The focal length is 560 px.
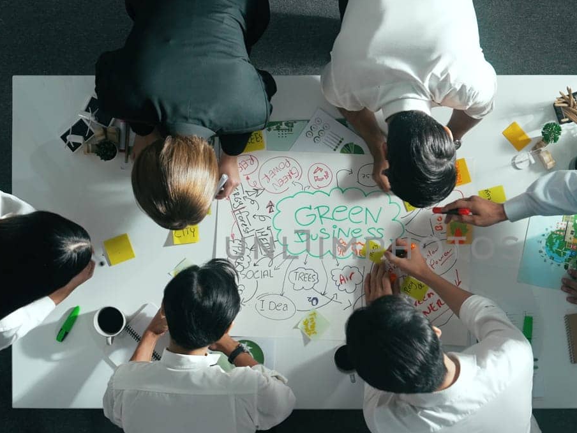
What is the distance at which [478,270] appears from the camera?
171 centimetres

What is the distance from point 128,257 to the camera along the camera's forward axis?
71.9 inches

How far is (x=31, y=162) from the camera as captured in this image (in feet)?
6.17

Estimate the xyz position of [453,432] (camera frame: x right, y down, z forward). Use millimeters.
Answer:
(415, 543, 1357)

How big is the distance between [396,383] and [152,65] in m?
1.06

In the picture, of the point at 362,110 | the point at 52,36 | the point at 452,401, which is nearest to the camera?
the point at 452,401

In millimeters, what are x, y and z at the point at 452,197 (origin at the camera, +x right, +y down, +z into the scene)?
(515, -60, 1729)

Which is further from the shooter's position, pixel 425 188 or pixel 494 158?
pixel 494 158

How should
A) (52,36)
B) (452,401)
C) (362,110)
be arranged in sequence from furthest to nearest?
(52,36) > (362,110) > (452,401)

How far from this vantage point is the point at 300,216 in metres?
1.79

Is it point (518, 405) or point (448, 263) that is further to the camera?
point (448, 263)

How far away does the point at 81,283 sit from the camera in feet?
5.91

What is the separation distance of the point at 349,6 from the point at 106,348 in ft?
4.16

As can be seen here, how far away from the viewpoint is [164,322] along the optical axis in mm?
1769

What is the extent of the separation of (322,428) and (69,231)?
4.23 feet

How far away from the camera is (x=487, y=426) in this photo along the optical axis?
138cm

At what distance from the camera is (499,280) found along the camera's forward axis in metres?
1.69

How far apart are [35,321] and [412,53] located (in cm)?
130

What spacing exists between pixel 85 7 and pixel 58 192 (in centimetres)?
109

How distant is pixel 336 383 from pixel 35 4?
206 cm

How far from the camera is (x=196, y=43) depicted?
5.43 ft

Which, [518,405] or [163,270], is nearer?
[518,405]

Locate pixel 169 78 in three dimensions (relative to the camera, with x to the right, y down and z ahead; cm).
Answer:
(-31, -37, 162)
